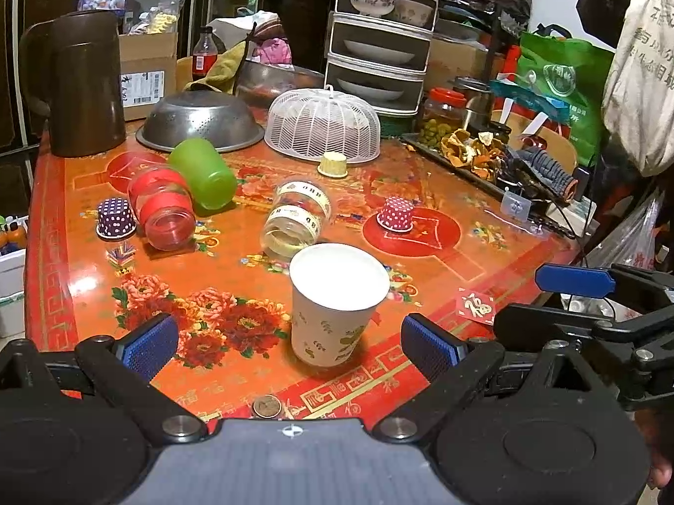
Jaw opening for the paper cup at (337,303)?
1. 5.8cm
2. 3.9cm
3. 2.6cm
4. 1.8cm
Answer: 1
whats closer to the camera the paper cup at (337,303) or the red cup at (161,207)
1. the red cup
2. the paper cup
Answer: 2
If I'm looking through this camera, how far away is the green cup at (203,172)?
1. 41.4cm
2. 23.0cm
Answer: 1
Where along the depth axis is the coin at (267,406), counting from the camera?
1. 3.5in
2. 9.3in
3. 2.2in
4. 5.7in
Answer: 2
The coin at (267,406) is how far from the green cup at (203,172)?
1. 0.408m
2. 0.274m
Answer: 2
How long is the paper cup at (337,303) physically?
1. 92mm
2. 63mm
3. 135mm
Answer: 1
